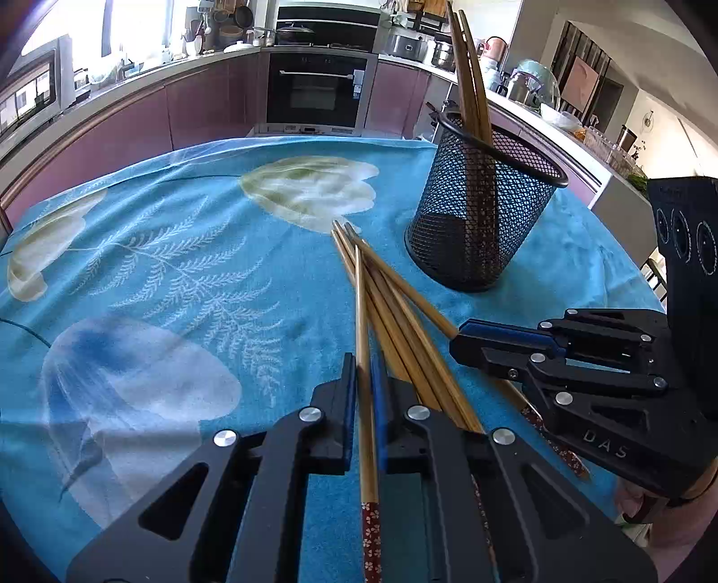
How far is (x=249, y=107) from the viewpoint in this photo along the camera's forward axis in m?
1.659

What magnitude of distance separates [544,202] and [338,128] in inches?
91.79

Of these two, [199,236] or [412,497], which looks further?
[199,236]

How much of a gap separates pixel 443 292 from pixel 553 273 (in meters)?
0.137

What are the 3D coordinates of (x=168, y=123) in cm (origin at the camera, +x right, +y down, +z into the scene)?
(-70.0, -60.3, 67.4)

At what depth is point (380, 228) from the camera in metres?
0.207

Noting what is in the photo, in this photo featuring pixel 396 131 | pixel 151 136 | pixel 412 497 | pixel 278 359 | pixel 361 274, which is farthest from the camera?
pixel 396 131

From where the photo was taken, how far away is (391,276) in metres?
0.167

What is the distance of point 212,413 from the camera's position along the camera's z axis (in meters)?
0.104

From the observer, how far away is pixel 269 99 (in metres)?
1.744

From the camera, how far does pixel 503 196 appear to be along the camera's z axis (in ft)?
0.419

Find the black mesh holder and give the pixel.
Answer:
(480,215)

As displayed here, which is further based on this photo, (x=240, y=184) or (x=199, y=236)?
(x=240, y=184)

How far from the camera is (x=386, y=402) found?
8.6 centimetres

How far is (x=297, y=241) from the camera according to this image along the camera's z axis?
183mm

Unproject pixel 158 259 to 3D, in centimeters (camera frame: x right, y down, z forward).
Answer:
(-13.8, -2.1, 15.0)

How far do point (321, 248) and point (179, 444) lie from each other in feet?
0.477

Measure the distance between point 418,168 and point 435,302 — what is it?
0.185 metres
